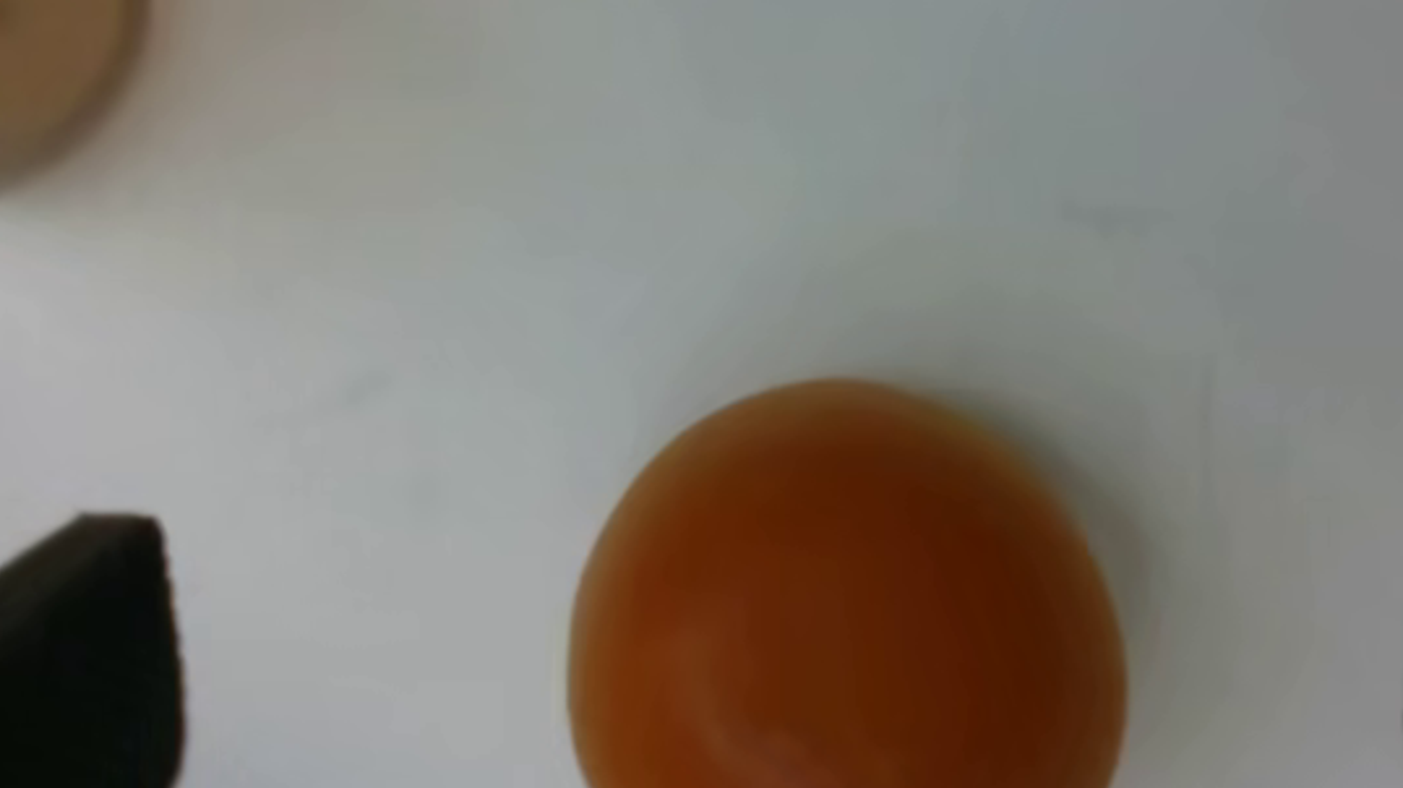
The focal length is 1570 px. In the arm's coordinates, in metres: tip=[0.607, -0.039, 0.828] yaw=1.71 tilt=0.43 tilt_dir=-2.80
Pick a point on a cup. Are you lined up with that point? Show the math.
Cup: pixel (11, 1)
Going straight down, the gripper lands at: (843, 470)
Offset right in the image ~ -0.101 m
Offset up in the image ~ 0.057 m
Image right, in the arm's axes = (cos(yaw), sin(yaw)) = (cos(1.71), sin(1.71)) = (-0.139, 0.990)
Image up, in the arm's axes = (-sin(yaw), cos(yaw)) = (-0.990, -0.139)
Move = offset right * image right + offset up * image up = -0.101 * (-0.139, 0.990) + 0.057 * (-0.990, -0.139) = (-0.042, -0.108) m
Goal = tip + move = (0.607, -0.039) + (-0.042, -0.108) = (0.565, -0.147) m
Distance to move = sqrt((-0.042)**2 + (-0.108)**2) = 0.116 m
Lined up (within 0.02 m)? 0.116 >= 0.02, so no
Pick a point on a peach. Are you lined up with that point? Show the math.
Peach: pixel (846, 596)
Going straight down, the gripper lands at: (843, 470)
Offset right in the image ~ 0.001 m
Offset up in the image ~ -0.012 m
Image right, in the arm's axes = (cos(yaw), sin(yaw)) = (cos(1.71), sin(1.71)) = (-0.139, 0.990)
Image up, in the arm's axes = (-sin(yaw), cos(yaw)) = (-0.990, -0.139)
Move = offset right * image right + offset up * image up = 0.001 * (-0.139, 0.990) + (-0.012) * (-0.990, -0.139) = (0.012, 0.003) m
Goal = tip + move = (0.607, -0.039) + (0.012, 0.003) = (0.619, -0.036) m
Distance to move = sqrt(0.012**2 + 0.003**2) = 0.012 m
Lined up (within 0.02 m)? 0.012 < 0.02, so yes
